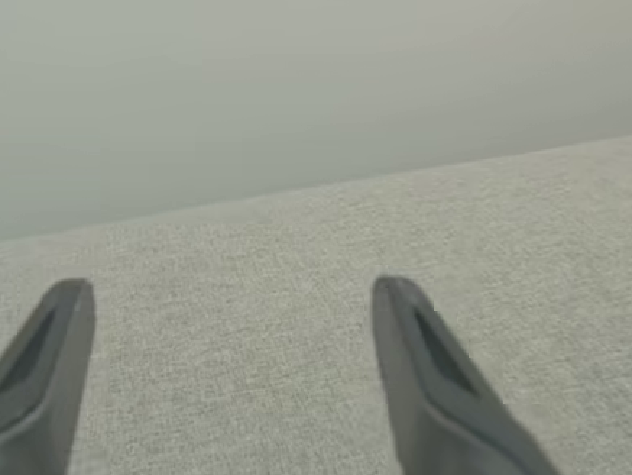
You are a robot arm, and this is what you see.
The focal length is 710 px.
Quick one: depth of pixel (219,193)?
a) 121 cm b) 63 cm
-> b) 63 cm
depth from camera for pixel (619,141)
a) 46 cm b) 98 cm
-> a) 46 cm
What's the depth of pixel (138,296) in this frame?
a) 15 cm b) 62 cm c) 7 cm d) 30 cm
-> d) 30 cm
